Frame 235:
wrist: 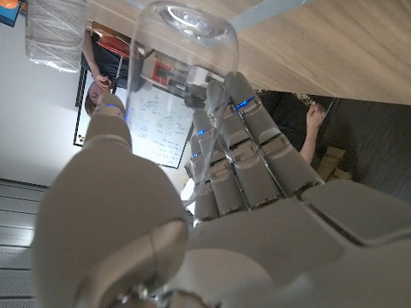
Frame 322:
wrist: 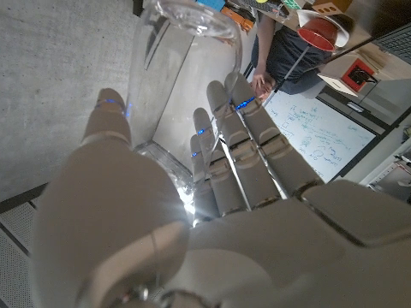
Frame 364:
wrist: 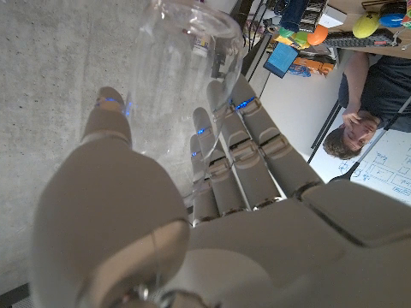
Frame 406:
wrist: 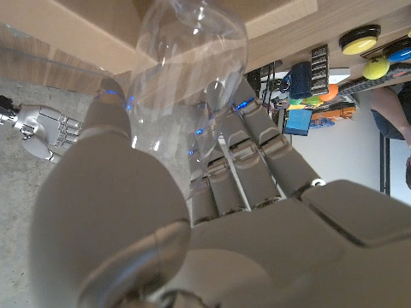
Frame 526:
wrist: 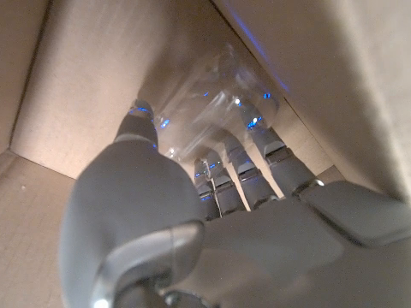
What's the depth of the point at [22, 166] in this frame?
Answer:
0.16 metres.
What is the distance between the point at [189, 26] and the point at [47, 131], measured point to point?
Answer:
0.15 metres.
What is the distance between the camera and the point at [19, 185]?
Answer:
0.15 metres.
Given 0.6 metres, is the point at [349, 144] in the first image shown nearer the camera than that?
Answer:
No.
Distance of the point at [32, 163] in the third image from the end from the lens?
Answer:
0.76 metres.
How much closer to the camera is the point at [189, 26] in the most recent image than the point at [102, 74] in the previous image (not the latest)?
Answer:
0.49 metres.
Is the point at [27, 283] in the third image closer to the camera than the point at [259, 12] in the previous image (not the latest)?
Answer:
No.
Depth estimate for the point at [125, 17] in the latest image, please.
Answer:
0.12 metres.
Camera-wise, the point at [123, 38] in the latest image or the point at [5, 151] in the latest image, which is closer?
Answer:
The point at [123, 38] in the latest image.
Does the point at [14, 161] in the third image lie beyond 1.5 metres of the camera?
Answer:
No.
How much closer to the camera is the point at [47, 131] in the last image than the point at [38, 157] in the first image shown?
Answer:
1.76 metres.
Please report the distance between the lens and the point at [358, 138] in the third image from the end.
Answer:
1.29 metres.
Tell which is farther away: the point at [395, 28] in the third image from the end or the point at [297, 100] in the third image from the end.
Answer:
The point at [297, 100] in the third image from the end.
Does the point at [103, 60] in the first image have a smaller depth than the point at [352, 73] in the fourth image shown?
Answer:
No.
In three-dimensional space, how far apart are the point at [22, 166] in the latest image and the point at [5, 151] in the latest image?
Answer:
0.02 metres.
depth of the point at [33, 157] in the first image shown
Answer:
1.90 metres.
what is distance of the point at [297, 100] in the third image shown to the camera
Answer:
2.11 metres.
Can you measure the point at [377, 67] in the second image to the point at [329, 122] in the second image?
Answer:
0.93 metres.
